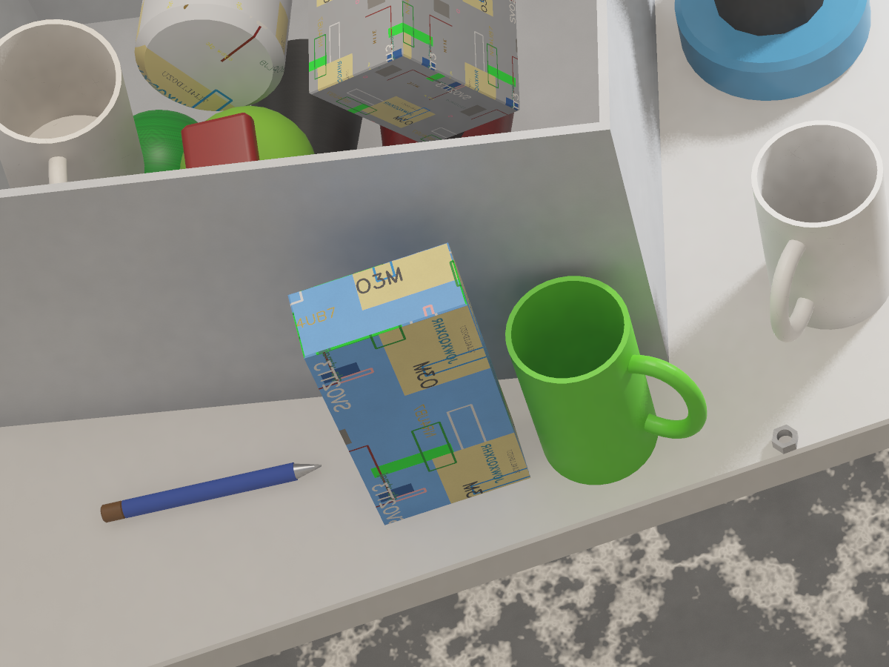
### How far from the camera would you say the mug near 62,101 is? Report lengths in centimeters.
145 cm

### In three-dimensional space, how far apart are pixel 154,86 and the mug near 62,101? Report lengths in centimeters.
8 cm

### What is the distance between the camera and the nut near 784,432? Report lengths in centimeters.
136 cm

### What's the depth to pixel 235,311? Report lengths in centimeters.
136 cm

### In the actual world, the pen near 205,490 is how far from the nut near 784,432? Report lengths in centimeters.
32 cm

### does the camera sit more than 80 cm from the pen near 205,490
yes

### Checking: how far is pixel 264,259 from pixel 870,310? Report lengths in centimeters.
34 cm

